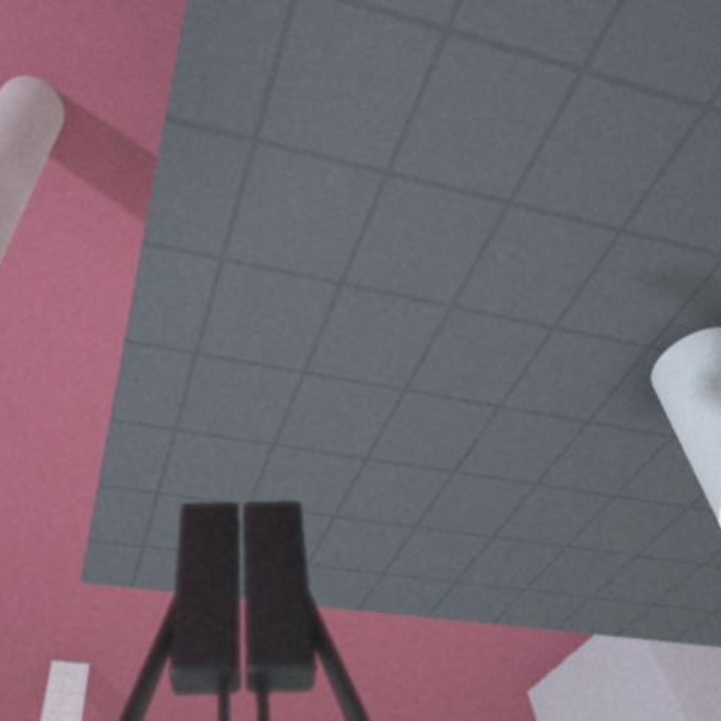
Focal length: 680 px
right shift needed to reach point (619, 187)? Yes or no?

yes

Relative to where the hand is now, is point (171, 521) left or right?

Point (171, 521)? left.

